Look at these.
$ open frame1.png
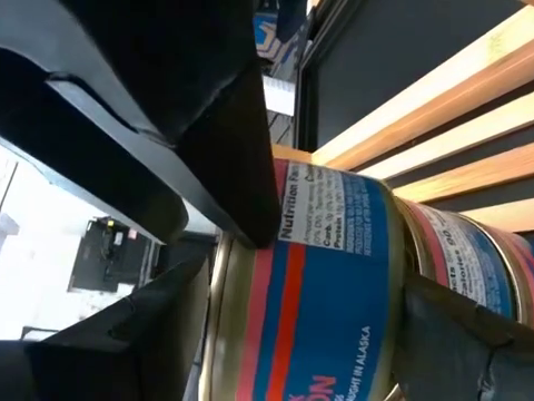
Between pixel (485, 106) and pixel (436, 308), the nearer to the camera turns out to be pixel (436, 308).
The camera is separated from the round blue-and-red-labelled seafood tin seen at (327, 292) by 8.2 cm.
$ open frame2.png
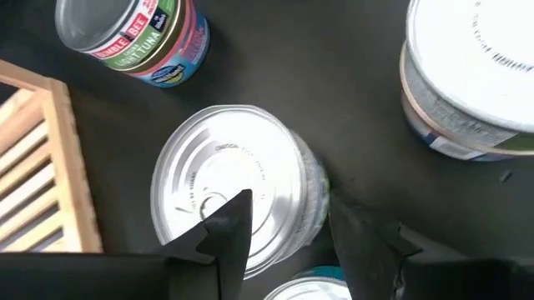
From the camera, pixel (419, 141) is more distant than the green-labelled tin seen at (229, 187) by 3.5 cm.
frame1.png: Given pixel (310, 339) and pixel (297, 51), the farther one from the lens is pixel (297, 51).
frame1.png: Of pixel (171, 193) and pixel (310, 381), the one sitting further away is pixel (171, 193).
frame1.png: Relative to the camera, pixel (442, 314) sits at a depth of 6.8 cm.
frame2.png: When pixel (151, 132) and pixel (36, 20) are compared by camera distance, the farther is pixel (36, 20).
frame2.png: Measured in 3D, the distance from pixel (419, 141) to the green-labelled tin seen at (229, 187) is 11.3 cm.
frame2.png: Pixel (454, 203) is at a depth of 14.5 cm.
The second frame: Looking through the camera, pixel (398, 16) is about 17.3 cm away.
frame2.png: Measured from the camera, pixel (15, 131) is 30.6 cm away.
